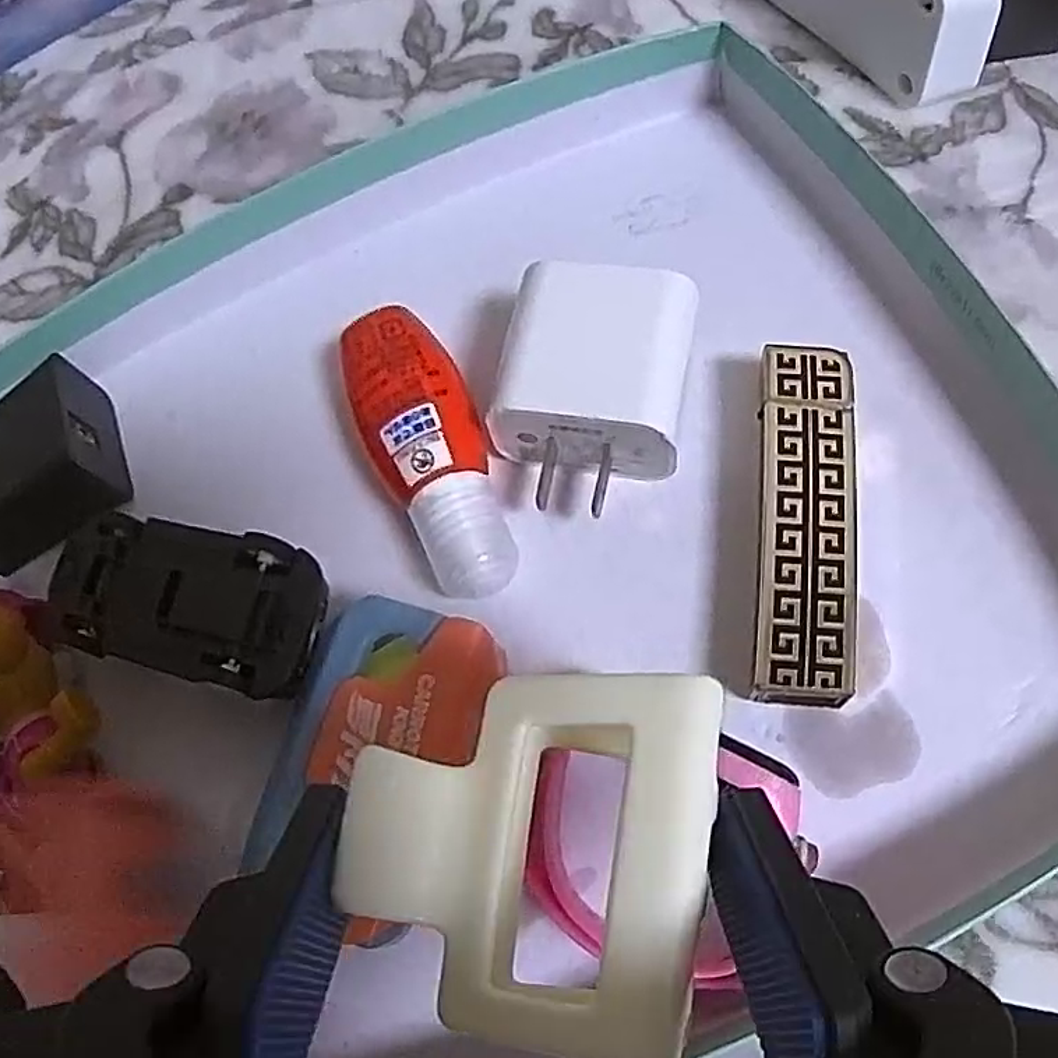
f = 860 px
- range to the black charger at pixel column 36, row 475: 195 mm
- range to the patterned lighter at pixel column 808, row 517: 172 mm
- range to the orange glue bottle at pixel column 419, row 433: 188 mm
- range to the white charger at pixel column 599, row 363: 179 mm
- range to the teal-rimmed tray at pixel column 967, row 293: 174 mm
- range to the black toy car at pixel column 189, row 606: 176 mm
